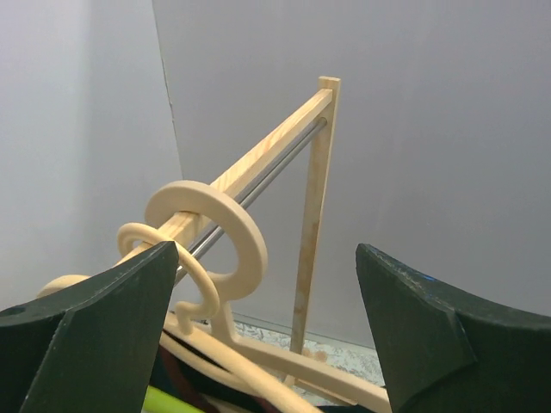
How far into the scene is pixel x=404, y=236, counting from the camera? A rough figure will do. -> Around 603 mm.
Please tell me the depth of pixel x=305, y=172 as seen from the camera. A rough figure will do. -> Around 589 mm.
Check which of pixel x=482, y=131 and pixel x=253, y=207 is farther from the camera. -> Pixel x=253, y=207.
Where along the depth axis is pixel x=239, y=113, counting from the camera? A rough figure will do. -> Around 561 mm.
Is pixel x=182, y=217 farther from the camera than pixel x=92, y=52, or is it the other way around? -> Pixel x=92, y=52.
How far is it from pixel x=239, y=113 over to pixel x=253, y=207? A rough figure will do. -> Around 188 mm.
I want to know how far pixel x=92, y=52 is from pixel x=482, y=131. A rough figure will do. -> Around 532 mm.
